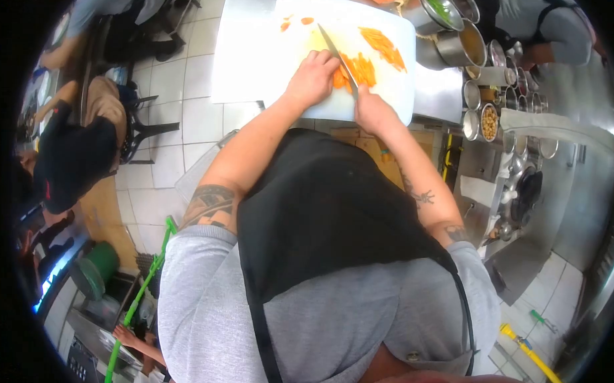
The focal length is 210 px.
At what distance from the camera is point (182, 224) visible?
218mm

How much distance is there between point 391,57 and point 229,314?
1.944 ft

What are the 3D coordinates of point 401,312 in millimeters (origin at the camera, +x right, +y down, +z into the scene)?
(81, 109, 143)

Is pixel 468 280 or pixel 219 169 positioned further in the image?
pixel 219 169

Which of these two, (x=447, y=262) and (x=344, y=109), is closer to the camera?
(x=447, y=262)

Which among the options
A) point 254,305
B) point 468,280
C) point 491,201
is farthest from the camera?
point 491,201

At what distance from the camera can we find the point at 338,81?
0.43 m

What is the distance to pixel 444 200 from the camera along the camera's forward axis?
0.32 meters

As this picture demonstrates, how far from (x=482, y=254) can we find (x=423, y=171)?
119.3cm

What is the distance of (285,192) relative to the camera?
235 millimetres

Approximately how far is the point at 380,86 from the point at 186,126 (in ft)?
3.95

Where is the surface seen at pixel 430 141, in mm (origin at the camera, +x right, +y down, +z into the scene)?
(986, -403, 1394)

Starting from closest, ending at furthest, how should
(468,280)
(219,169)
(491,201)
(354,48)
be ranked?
1. (468,280)
2. (219,169)
3. (354,48)
4. (491,201)

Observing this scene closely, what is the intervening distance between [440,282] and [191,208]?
11.93 inches

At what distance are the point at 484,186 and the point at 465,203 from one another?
195 mm

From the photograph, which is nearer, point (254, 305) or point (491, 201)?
point (254, 305)

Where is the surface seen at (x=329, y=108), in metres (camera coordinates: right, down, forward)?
(0.052, -0.198, 0.457)

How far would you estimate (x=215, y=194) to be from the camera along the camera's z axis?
0.796 feet

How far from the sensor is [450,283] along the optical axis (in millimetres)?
166

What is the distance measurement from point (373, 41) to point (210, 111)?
108.8 cm

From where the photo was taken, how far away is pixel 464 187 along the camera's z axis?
108.9 centimetres

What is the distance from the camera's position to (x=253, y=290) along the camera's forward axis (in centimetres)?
14.3

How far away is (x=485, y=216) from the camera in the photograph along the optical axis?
1.03 metres
